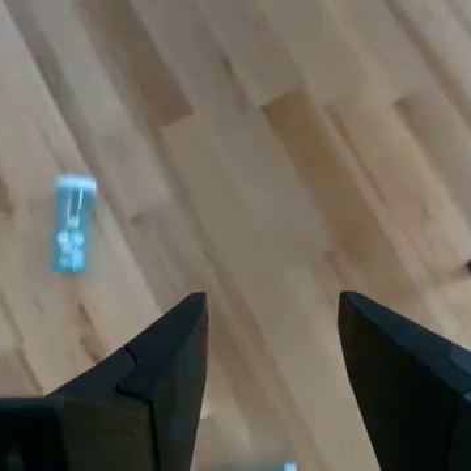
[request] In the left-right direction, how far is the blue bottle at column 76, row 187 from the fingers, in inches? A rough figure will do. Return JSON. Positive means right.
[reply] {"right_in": -5}
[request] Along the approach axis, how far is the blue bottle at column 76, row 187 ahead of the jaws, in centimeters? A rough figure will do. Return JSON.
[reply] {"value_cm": 19}
